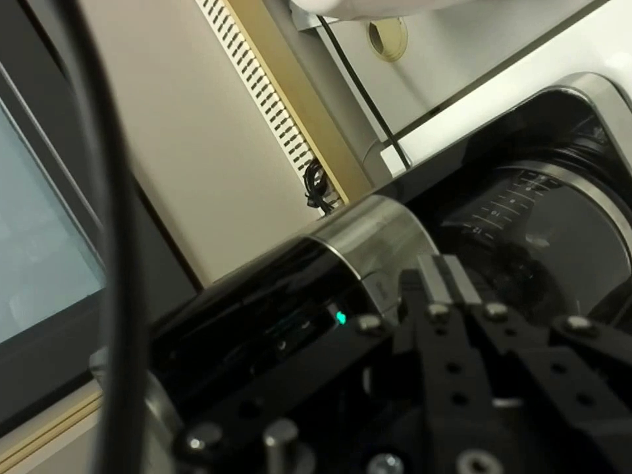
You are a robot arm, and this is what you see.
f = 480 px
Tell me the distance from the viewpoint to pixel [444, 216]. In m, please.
0.297 m
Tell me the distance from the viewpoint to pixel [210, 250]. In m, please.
0.595 m
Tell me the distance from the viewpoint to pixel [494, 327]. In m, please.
0.119 m
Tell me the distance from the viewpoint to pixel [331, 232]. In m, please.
0.213 m
